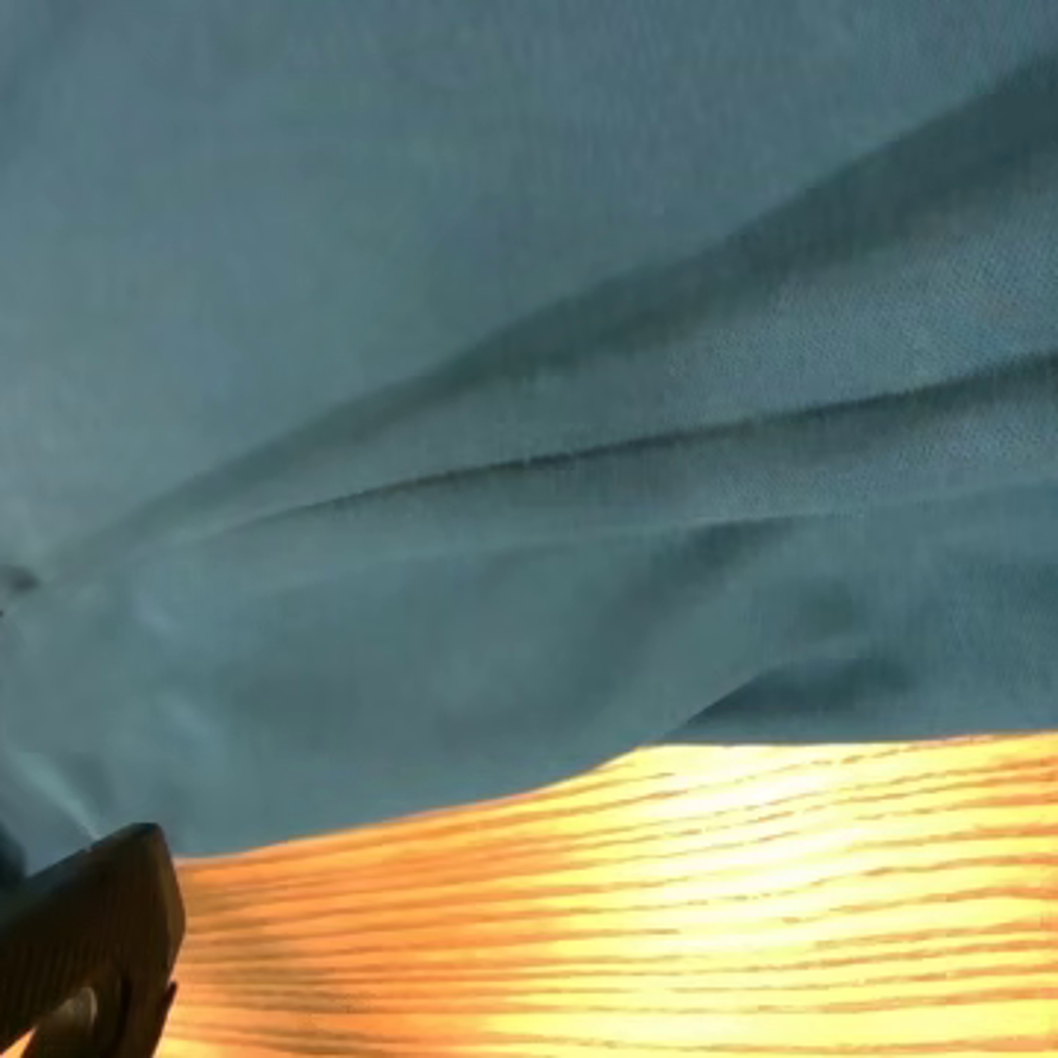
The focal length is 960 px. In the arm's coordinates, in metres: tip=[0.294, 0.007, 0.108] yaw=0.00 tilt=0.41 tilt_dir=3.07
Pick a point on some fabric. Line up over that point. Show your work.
Fabric: at (433, 398)
Spot straight below the gripper: (893, 490)
Gap right in the picture: about -0.115 m
Gap up in the picture: about 0.007 m
Picture right, in the arm's axes = (cos(yaw), sin(yaw)) = (cos(0.00), sin(0.00)) = (1.000, 0.000)
Picture up, in the arm's axes = (-sin(yaw), cos(yaw)) = (0.000, 1.000)
Move = gap right * picture right + gap up * picture up = -0.115 * (1.000, 0.000) + 0.007 * (0.000, 1.000) = (-0.115, 0.007) m
Goal = tip + move = (0.294, 0.007) + (-0.115, 0.007) = (0.179, 0.014) m
Length of the move = sqrt((-0.115)^2 + 0.007^2) = 0.115 m
Lined up before the move (within 0.02 m)? 0.115 >= 0.02, so no
